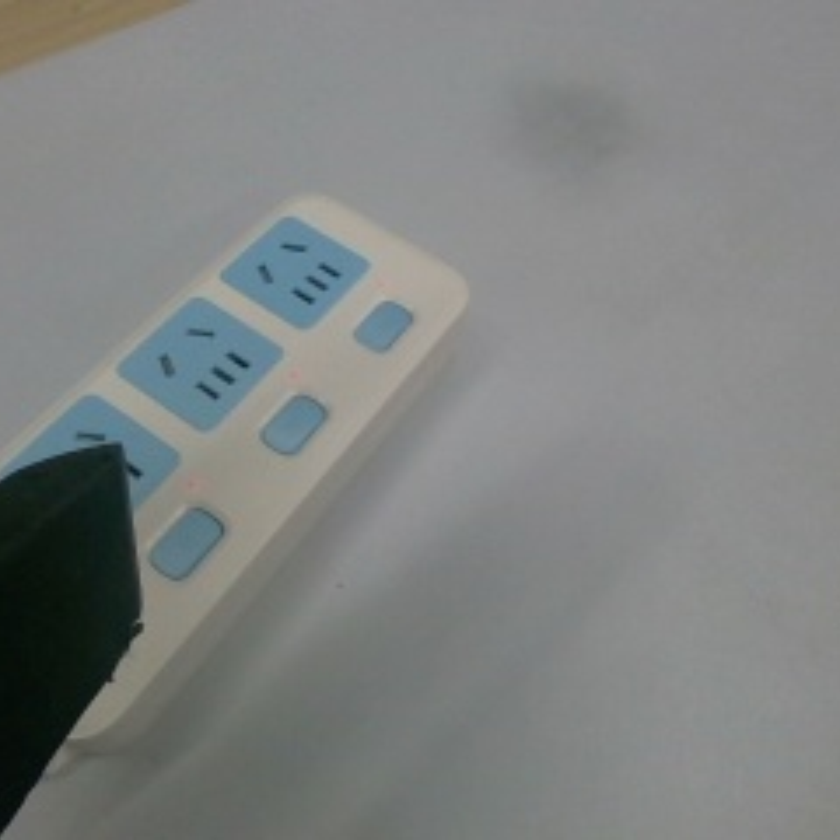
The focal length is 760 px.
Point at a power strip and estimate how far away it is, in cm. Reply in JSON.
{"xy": [250, 393], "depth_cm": 20.9}
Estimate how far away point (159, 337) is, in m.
0.215
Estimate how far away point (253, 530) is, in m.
0.190
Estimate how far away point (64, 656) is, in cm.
7.3
